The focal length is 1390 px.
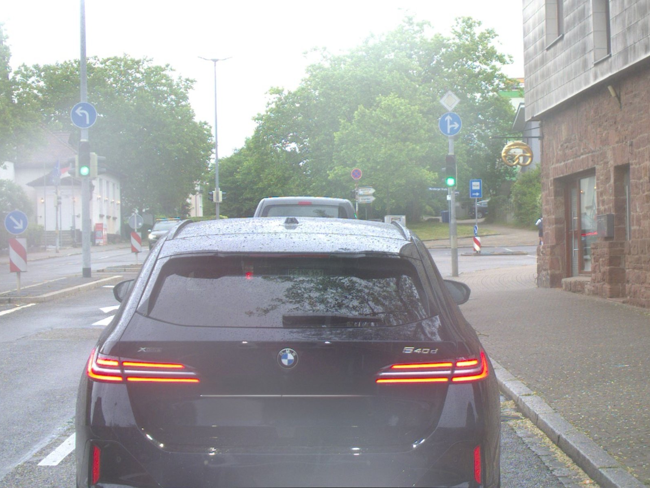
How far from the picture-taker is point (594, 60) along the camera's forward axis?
22.1m

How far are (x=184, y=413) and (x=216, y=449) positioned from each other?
0.22 metres

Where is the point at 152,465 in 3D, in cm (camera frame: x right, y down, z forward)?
(-68, 86, 548)

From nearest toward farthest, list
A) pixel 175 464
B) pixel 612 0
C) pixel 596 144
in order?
pixel 175 464 → pixel 612 0 → pixel 596 144

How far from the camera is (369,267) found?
5.46 m

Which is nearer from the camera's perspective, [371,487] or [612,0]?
[371,487]

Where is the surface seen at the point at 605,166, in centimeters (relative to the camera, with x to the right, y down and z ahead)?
(461, -126, 2282)

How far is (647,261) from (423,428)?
1498 cm

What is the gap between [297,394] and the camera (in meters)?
5.45

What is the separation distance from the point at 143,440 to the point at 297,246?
955 millimetres

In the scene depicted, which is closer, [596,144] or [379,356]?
[379,356]

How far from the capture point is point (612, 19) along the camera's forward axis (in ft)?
70.2

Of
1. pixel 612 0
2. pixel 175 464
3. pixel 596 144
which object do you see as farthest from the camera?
pixel 596 144

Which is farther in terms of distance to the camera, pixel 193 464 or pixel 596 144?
pixel 596 144

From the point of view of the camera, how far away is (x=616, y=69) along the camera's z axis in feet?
68.5

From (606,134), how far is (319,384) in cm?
1791

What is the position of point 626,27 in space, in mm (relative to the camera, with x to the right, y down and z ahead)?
(4392, -3134, 20206)

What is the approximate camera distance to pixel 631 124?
21030mm

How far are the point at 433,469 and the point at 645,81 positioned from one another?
1566 cm

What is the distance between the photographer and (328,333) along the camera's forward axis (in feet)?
17.9

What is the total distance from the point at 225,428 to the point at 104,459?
507 mm

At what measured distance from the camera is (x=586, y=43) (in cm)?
2275

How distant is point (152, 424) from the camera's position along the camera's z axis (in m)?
5.51
